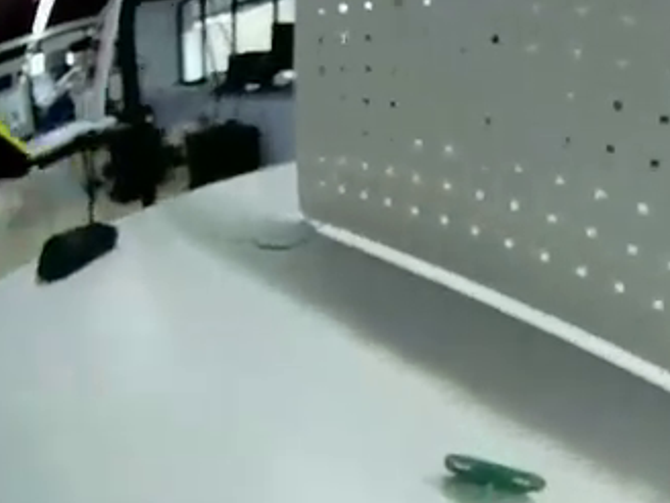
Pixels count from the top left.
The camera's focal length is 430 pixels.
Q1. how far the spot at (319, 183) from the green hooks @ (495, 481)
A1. 297 millimetres

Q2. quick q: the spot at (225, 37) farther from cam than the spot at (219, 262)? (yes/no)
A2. Yes

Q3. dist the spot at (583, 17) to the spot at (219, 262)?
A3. 326 millimetres

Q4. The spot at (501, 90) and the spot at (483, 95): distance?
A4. 13 millimetres

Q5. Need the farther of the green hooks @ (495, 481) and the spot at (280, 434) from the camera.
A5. The spot at (280, 434)

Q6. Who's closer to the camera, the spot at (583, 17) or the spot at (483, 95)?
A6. The spot at (583, 17)

